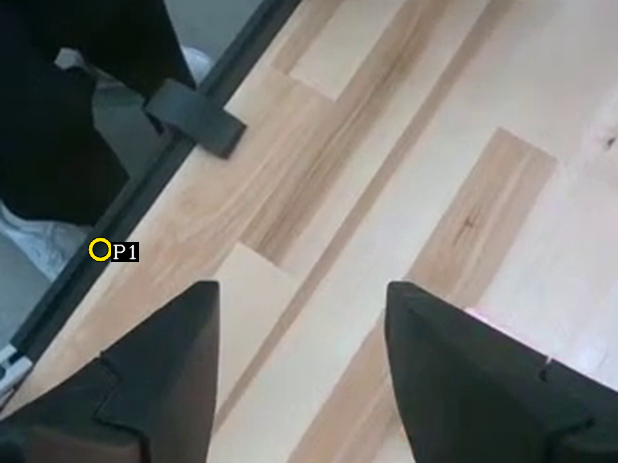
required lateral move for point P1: left
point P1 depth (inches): 14.3
